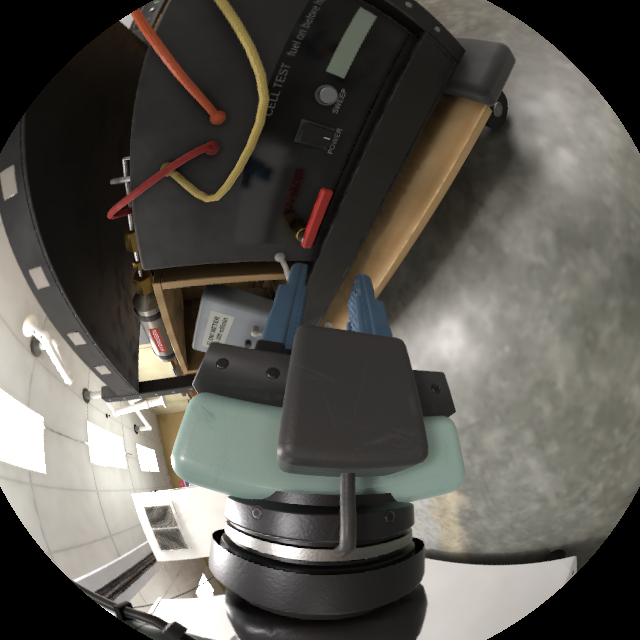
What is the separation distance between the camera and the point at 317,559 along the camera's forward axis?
0.026 meters

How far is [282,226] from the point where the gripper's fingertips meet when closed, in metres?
0.130

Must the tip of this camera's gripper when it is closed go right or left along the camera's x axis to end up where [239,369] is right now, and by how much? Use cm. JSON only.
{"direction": "left", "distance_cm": 3.3}

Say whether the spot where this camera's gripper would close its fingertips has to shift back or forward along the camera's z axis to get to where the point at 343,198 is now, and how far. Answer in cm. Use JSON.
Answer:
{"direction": "forward", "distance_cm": 6.8}

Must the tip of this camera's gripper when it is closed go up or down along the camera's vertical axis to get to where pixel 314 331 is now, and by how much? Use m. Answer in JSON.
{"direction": "down", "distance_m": 0.028}

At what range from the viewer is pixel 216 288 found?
12.23 inches

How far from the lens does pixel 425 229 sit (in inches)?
14.44

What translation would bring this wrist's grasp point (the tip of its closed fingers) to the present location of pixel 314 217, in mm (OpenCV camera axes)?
(-12, -77, 45)

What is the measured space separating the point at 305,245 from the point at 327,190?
6.5 cm

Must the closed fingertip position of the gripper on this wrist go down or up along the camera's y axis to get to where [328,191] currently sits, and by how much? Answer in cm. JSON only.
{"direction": "up", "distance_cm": 9.6}

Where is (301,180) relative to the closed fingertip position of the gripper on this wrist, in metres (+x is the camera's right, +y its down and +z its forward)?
(-0.026, -0.124, 0.043)

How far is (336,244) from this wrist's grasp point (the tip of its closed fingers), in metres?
0.145

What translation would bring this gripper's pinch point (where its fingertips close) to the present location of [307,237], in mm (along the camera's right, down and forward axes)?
(-20, -61, 62)

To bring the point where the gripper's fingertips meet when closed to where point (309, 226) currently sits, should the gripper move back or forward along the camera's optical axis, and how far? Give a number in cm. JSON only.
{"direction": "forward", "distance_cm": 5.3}

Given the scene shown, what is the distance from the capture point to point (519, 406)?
23.2 cm

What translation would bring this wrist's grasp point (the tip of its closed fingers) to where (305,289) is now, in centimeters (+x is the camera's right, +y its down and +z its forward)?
(-1.5, 0.8, -3.2)

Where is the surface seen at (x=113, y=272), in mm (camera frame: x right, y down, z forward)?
(-401, -92, 279)

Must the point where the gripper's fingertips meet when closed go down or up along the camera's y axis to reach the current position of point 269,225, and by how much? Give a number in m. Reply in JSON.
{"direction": "up", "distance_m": 0.084}
